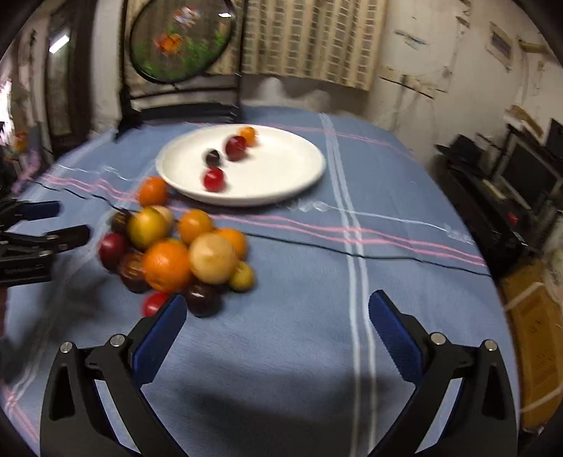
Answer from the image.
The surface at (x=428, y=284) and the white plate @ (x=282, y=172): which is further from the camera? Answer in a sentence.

Measured from the camera, the farther of the surface at (x=428, y=284) and the white plate @ (x=282, y=172) is the white plate @ (x=282, y=172).

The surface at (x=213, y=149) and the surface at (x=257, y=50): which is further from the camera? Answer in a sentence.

Measured from the camera, the farther of the surface at (x=213, y=149) and the surface at (x=257, y=50) is the surface at (x=257, y=50).

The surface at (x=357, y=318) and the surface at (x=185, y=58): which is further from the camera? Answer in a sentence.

Measured from the camera, the farther of the surface at (x=357, y=318) and the surface at (x=185, y=58) is the surface at (x=185, y=58).

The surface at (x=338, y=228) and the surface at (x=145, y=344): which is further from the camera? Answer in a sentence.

Measured from the camera, the farther of the surface at (x=338, y=228) and the surface at (x=145, y=344) is the surface at (x=338, y=228).

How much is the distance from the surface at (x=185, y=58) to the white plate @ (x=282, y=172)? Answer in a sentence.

Taking depth into account, the surface at (x=185, y=58) and the white plate @ (x=282, y=172) are 16 inches apart.

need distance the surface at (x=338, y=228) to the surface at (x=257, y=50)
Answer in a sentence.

As the crow flies, the surface at (x=338, y=228) to the surface at (x=257, y=50) is 39 inches.

